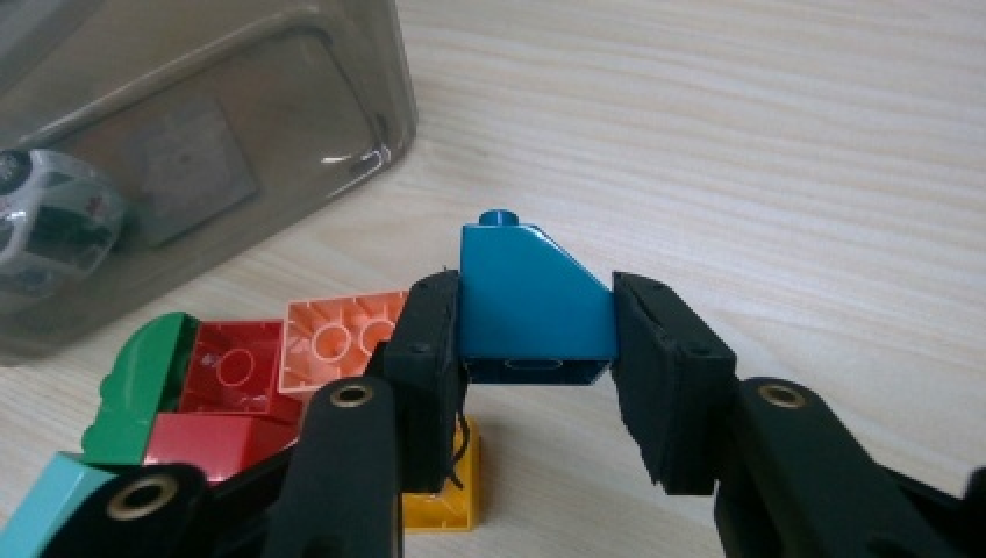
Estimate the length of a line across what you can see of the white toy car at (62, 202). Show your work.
Physical size ≈ 5.0 cm
Edge pixels: (62, 154), (62, 287)
Apparent size = 287 - 154 = 133 px
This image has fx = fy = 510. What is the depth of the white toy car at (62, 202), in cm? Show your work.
Depth = focal length * physical size / apparent size = 510 * 5.0 / 133 = 19.2 cm
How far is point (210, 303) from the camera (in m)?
0.201
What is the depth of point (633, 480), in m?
0.159
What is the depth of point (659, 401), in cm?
7.8
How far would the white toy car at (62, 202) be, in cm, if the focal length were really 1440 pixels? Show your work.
Depth = focal length * physical size / apparent size = 1440 * 5.0 / 133 = 54.1 cm
